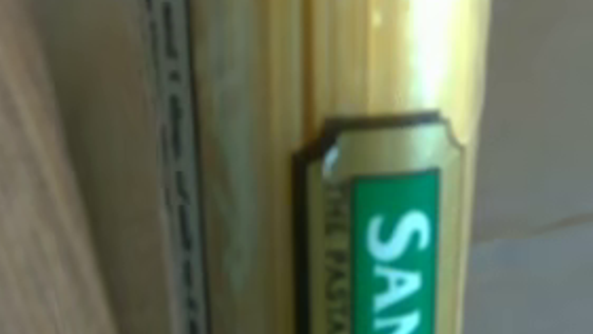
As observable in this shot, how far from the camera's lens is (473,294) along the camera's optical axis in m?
0.226

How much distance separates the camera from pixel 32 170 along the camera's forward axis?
0.887 ft

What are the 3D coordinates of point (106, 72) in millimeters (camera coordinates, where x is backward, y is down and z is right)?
(-299, -40, -82)

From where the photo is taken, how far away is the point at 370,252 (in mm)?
52

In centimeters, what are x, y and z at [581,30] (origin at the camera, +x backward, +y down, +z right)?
(-20.6, -4.1, 8.7)

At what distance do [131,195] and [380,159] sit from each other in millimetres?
261

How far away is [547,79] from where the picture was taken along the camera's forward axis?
211 mm

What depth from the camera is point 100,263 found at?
0.944 feet

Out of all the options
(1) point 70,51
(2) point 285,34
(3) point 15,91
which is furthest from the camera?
(1) point 70,51

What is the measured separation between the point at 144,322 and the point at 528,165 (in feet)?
0.578

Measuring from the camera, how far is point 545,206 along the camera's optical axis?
0.214 meters

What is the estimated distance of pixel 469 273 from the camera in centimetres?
22.6

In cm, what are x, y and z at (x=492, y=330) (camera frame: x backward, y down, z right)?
(-22.4, 5.4, 6.5)

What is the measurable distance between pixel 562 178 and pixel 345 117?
0.588 ft

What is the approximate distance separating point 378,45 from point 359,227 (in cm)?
1.4

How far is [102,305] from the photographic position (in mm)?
283

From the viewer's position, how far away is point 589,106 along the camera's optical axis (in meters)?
0.206

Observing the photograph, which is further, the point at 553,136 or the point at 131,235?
the point at 131,235

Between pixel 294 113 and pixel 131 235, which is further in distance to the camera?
pixel 131 235

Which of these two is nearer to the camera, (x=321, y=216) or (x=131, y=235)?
(x=321, y=216)

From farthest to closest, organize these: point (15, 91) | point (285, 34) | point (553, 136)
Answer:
point (15, 91)
point (553, 136)
point (285, 34)

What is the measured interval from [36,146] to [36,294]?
0.059m
